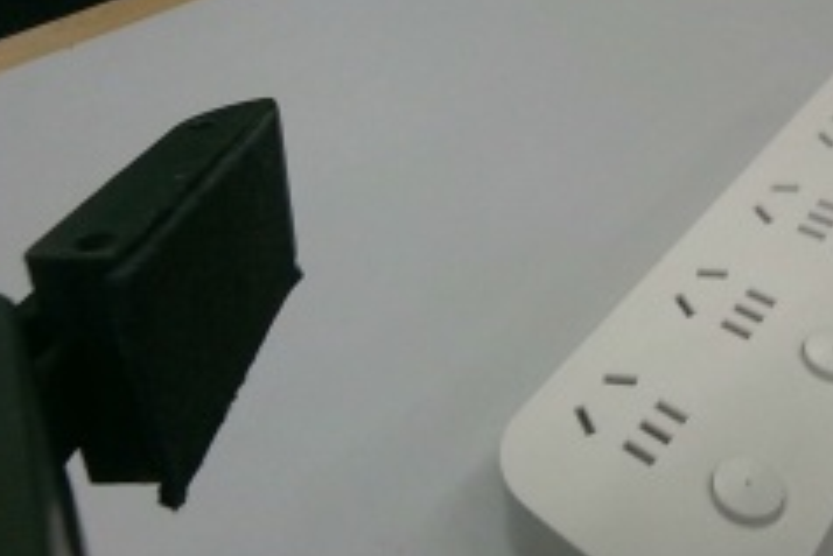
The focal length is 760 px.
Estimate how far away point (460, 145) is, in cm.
31.5
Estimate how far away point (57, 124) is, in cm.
38.1
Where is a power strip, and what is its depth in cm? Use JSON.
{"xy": [698, 445], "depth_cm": 16.6}
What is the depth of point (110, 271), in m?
0.07
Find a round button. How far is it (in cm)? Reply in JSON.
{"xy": [750, 491], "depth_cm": 15.6}
